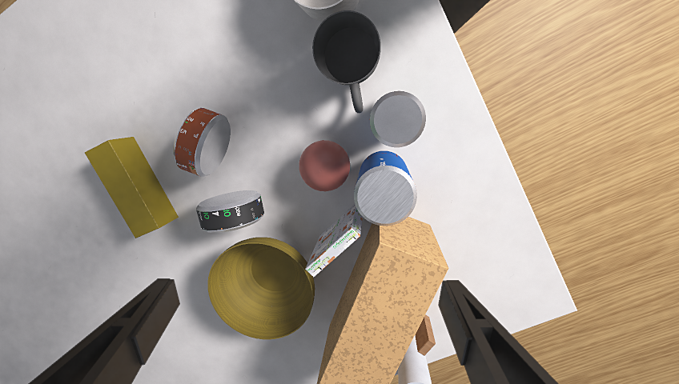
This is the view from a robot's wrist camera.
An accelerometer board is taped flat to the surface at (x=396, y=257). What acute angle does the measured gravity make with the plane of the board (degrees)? 90 degrees
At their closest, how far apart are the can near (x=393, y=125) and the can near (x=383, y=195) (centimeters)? 2.0 cm
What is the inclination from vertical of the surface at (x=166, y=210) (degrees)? 0 degrees
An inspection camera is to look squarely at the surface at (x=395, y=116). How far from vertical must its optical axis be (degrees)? 0 degrees
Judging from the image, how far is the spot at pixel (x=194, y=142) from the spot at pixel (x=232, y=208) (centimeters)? 9.1 cm
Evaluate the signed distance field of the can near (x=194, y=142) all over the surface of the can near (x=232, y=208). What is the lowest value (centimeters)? 3.4 cm
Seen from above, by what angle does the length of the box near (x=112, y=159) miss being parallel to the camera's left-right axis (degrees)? 66 degrees
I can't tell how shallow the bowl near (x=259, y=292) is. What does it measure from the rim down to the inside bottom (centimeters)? 6.3 cm
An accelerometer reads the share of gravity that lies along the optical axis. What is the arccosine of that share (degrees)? 16 degrees
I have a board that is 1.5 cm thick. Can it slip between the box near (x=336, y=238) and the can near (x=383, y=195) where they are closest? Yes
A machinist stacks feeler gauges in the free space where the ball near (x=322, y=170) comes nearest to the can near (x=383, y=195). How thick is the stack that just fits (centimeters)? 1.3 cm
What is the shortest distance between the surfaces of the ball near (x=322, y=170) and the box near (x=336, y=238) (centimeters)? 3.7 cm
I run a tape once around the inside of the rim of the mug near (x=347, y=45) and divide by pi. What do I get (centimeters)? 7.2 cm
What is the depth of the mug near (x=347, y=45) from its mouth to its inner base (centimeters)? 6.3 cm
